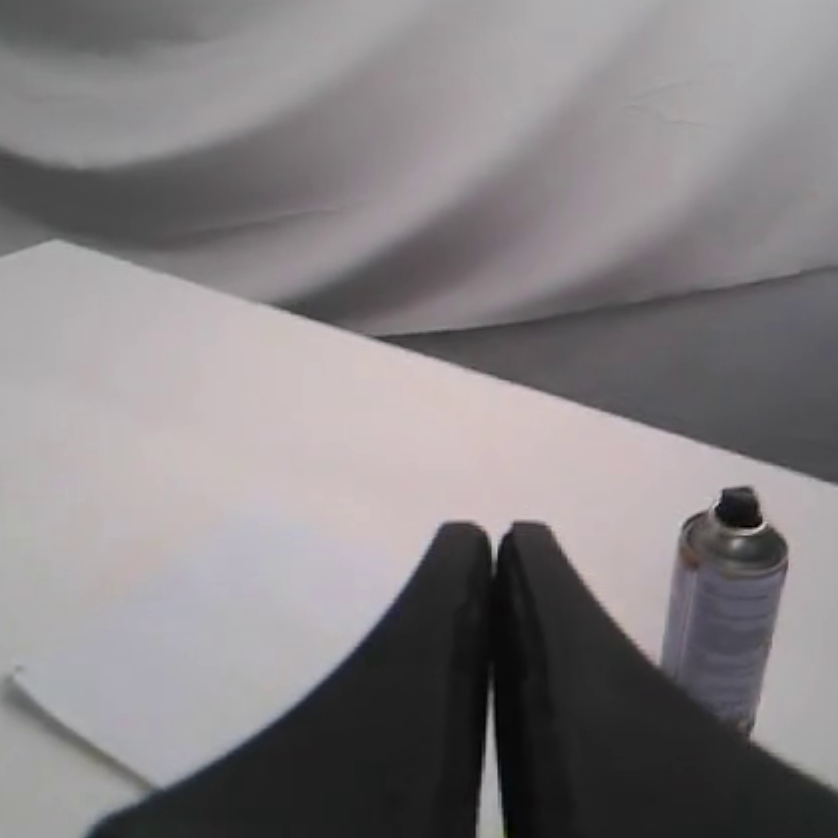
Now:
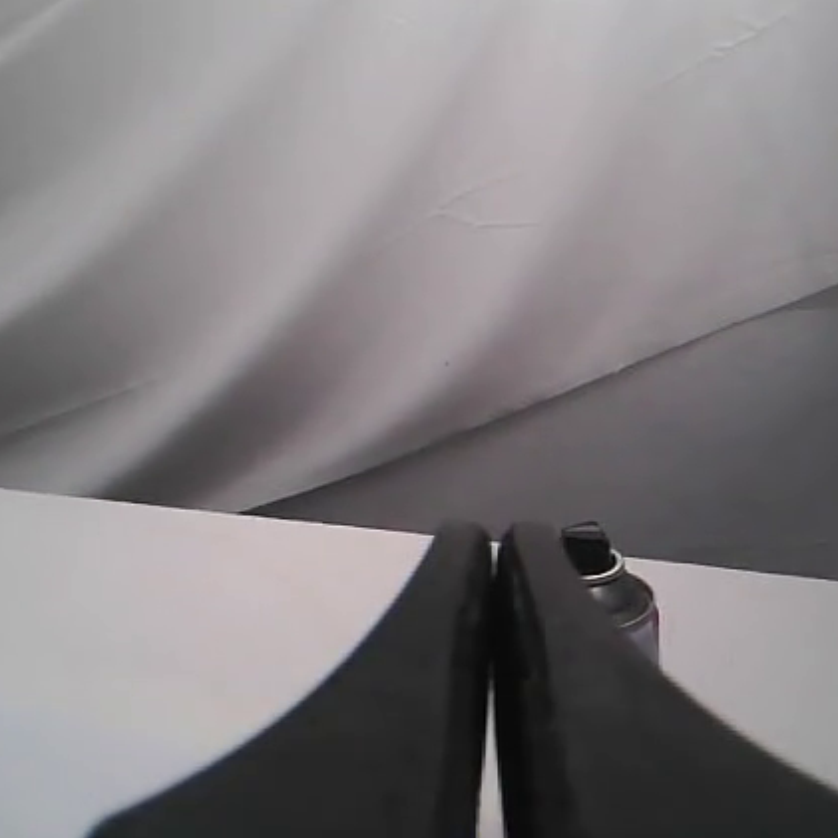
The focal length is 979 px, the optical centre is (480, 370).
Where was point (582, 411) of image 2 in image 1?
[739, 307]
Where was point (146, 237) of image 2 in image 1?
[360, 80]
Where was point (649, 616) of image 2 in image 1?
[781, 567]
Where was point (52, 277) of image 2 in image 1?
[272, 102]
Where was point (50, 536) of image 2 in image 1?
[271, 354]
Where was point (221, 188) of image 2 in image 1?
[436, 44]
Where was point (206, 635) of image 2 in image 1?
[402, 473]
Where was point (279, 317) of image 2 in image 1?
[472, 174]
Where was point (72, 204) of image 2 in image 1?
[297, 36]
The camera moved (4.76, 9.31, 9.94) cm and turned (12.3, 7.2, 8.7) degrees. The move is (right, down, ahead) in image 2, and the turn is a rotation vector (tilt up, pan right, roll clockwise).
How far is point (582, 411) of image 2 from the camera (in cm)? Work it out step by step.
Same point in image 1: (739, 307)
Lens distortion: small
With the camera's turn undone = (739, 307) rotated by (-12.3, -7.2, -8.7) degrees = (616, 488)
Shift in y = 488 − 411 = 77 px
Pixels from centre = 488 − 370 = 118 px
Depth = (focal length × move down − pixels from centre × move ahead) ÷ shift = (979 × 9.31 − 118 × 9.94) ÷ 77 = (9114.49 − 1172.92) ÷ 77 = 7941.57 ÷ 77 = 103.1 cm
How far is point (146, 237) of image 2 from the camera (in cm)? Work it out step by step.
Same point in image 1: (360, 80)
Lens distortion: small
With the camera's turn undone = (360, 80) rotated by (-12.3, -7.2, -8.7) degrees = (213, 323)
Shift in y = 323 − 237 = 86 px
Pixels from centre = 323 − 370 = -47 px
Depth = (focal length × move down − pixels from centre × move ahead) ÷ shift = (979 × 9.31 − (-47) × 9.94) ÷ 86 = (9114.49 − (-467.18)) ÷ 86 = 9581.67 ÷ 86 = 111.4 cm
